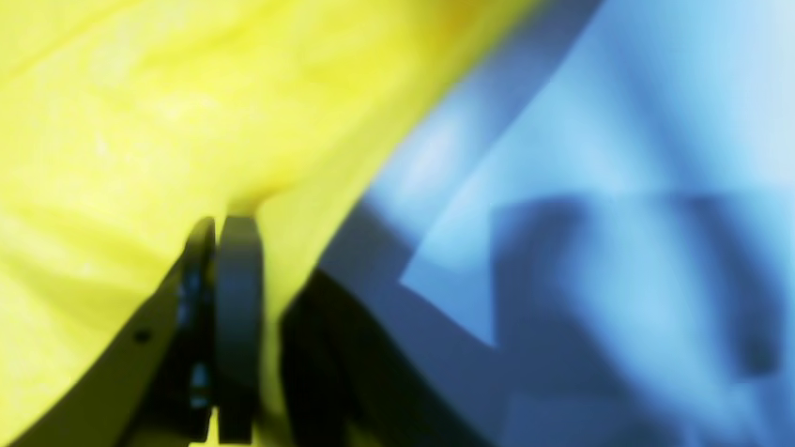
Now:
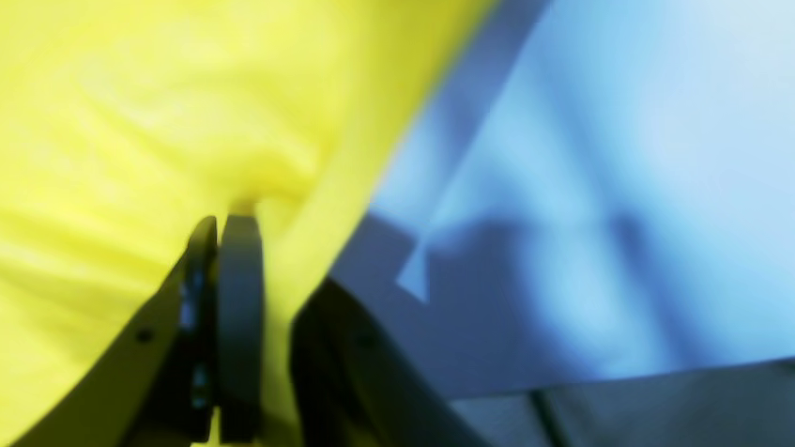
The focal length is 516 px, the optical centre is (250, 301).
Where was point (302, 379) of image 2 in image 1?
on the gripper
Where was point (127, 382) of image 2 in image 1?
on the gripper
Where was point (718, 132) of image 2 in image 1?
out of view
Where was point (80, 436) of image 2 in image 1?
on the gripper
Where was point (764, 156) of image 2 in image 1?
out of view
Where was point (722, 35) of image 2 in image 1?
out of view
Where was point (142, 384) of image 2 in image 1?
on the gripper
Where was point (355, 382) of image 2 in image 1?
on the gripper
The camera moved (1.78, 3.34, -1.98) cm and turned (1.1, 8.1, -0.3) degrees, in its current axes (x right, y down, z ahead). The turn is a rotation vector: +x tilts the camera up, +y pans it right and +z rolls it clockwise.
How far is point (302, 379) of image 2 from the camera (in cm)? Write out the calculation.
In image 1: it moves with the camera, so can't triangulate
Depth ~ 9.2 cm
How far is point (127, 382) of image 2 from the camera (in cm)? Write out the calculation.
In image 1: it moves with the camera, so can't triangulate
Depth ~ 7.4 cm
